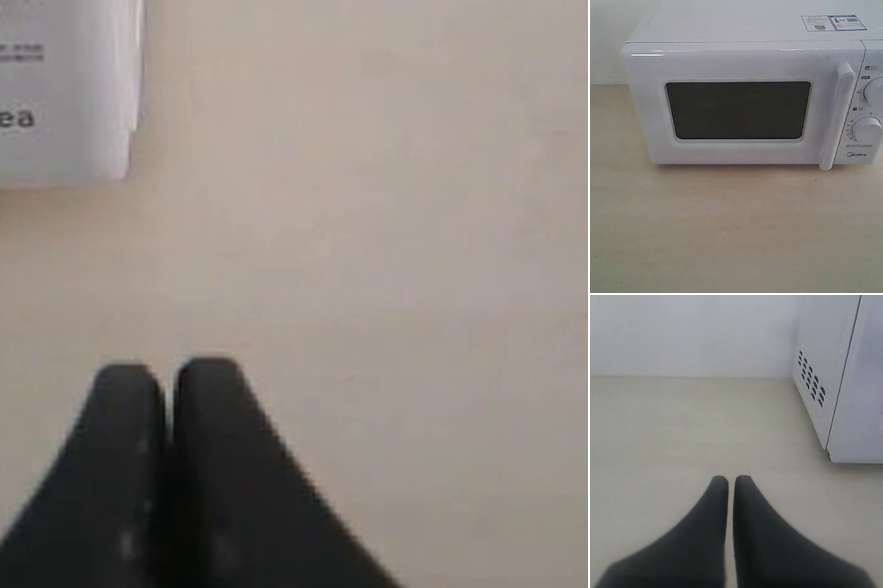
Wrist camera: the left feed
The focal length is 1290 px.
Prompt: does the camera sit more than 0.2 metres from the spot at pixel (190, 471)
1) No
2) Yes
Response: 1

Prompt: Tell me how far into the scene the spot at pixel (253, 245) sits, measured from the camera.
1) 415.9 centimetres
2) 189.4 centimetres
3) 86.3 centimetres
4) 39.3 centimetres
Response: 4

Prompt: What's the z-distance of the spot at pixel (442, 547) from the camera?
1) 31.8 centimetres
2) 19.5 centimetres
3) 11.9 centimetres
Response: 1

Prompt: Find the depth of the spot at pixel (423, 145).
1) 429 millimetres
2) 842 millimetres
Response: 1

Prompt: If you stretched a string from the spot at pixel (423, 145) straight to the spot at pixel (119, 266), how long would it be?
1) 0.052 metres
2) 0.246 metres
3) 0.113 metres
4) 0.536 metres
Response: 3

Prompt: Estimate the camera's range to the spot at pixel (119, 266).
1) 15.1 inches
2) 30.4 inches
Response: 1

